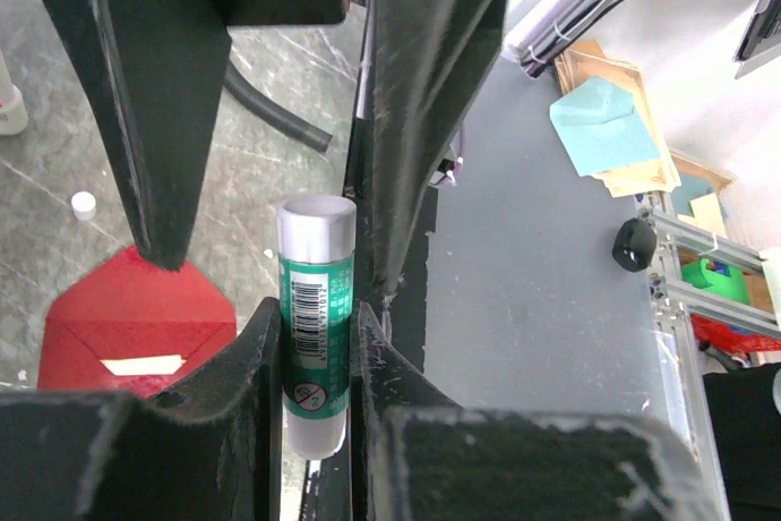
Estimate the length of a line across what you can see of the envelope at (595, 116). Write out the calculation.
Real size: about 15.5 cm
Edges: (580, 85), (621, 166)
Apparent size = sqrt((621 - 580)^2 + (166 - 85)^2) = 91 px
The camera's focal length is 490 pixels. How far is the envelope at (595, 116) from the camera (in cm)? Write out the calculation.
Distance from the camera = focal length * real size / apparent size = 490 * 15.5 / 91 = 83.5 cm
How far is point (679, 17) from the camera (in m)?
0.938
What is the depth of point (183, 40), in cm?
12.4
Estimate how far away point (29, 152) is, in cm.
46.7
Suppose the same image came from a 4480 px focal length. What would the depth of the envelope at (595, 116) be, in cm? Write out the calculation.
Distance from the camera = focal length * real size / apparent size = 4480 * 15.5 / 91 = 763.1 cm
